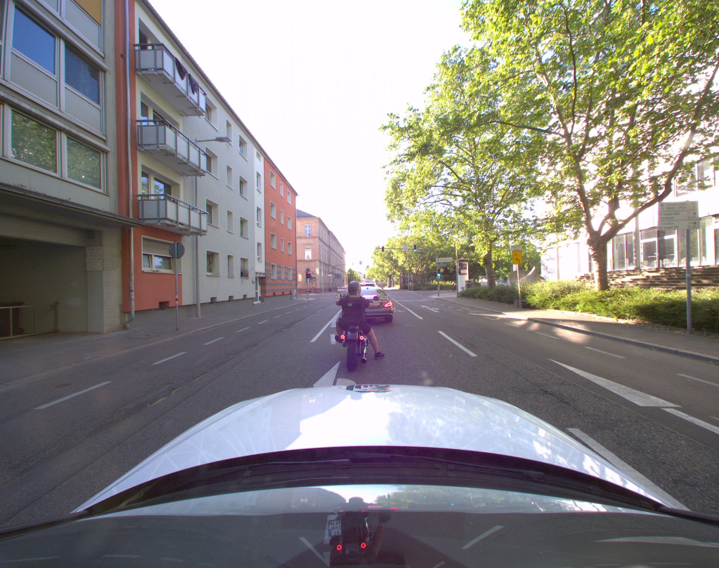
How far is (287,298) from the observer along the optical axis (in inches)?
1126

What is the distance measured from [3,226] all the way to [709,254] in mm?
33974

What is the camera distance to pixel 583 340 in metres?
7.17

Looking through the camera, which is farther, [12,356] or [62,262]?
[62,262]

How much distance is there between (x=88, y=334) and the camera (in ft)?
28.3

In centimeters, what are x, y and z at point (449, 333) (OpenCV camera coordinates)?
(255, 153, 810)

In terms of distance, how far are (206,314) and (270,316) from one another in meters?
3.32

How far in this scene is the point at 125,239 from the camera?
9511 millimetres

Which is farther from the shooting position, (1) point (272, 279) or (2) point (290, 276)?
(2) point (290, 276)

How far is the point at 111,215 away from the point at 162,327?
4240 mm

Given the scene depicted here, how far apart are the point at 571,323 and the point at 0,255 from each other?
19814 millimetres

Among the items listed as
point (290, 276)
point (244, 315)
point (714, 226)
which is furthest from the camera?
point (290, 276)

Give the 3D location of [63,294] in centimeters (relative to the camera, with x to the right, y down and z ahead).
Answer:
(-1016, 40, 907)

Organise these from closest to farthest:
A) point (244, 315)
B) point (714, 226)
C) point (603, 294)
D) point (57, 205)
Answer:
point (57, 205), point (603, 294), point (244, 315), point (714, 226)

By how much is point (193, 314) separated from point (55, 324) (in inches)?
184

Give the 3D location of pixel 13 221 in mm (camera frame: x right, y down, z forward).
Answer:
(-9182, -1569, 7041)

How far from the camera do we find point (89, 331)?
8917 millimetres

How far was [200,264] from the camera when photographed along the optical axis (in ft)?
45.0

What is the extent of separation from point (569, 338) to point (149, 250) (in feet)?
49.3

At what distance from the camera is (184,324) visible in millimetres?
10836

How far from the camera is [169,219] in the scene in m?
10.1

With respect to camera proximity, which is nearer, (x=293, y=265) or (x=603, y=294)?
(x=603, y=294)

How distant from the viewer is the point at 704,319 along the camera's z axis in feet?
23.2
